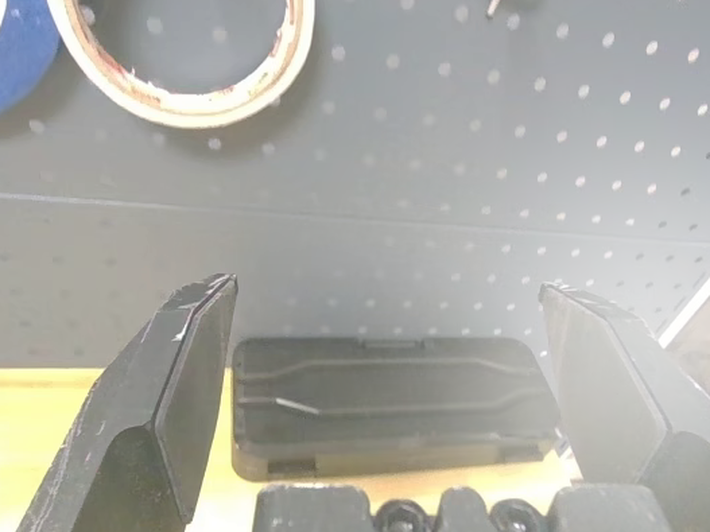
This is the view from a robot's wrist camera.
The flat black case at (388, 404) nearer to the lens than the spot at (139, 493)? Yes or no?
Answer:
No.
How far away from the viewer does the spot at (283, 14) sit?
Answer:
0.207 metres.
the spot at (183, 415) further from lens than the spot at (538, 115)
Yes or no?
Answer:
No.
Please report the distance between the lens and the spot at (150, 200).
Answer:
0.252 metres.
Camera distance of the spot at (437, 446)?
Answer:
0.293 metres.
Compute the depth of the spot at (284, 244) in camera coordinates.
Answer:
0.281 metres.
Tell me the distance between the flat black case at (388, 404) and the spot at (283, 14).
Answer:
0.201 metres.
